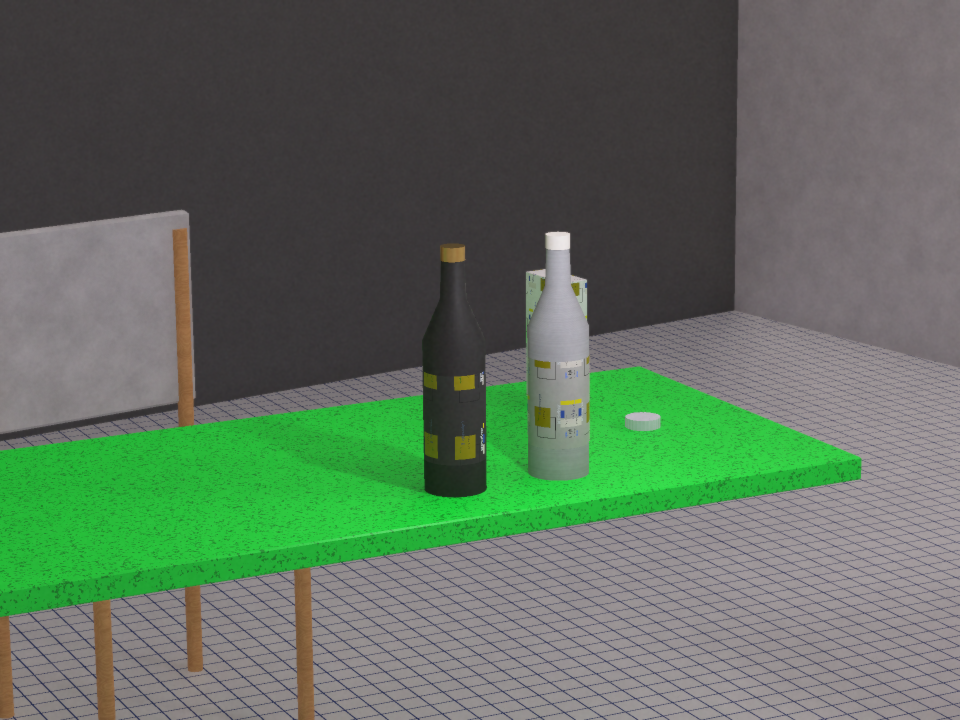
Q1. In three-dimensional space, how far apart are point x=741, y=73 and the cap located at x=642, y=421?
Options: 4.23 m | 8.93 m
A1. 4.23 m

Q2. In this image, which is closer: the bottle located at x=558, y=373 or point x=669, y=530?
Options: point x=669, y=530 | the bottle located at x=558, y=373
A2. the bottle located at x=558, y=373

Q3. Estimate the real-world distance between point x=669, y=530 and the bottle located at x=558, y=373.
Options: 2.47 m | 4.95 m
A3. 2.47 m

